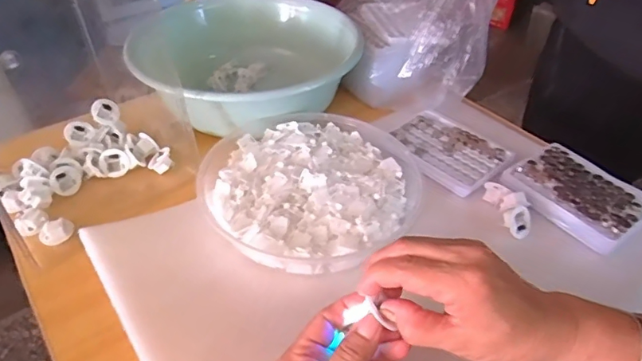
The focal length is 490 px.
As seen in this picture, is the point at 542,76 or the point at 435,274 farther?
the point at 542,76

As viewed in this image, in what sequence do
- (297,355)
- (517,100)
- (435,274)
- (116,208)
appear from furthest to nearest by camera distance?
(517,100), (116,208), (297,355), (435,274)

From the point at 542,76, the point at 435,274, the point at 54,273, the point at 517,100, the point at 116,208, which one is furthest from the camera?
the point at 517,100

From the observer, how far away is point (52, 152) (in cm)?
56.9

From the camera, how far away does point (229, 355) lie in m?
0.381

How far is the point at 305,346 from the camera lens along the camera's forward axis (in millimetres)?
332

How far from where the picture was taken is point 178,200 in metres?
0.571

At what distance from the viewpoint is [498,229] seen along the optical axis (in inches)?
19.90

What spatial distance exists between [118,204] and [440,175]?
0.371m

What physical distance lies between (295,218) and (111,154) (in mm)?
243

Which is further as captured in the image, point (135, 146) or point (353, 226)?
point (135, 146)

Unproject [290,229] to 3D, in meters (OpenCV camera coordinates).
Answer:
(-0.030, 0.047, 0.471)

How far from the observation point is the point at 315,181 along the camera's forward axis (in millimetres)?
503

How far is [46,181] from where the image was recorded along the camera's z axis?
0.526 metres

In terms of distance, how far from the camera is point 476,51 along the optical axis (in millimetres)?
603

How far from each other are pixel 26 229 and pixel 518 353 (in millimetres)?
468

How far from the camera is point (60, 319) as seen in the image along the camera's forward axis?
1.388 ft

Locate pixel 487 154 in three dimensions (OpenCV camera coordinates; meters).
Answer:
(0.193, -0.030, 0.572)

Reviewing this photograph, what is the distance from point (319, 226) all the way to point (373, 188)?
75mm

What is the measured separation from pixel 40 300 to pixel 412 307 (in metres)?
0.340

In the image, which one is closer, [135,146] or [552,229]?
[552,229]

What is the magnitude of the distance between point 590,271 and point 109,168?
528 millimetres

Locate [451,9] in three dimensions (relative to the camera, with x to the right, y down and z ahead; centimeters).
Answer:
(14.8, -19.4, 56.5)
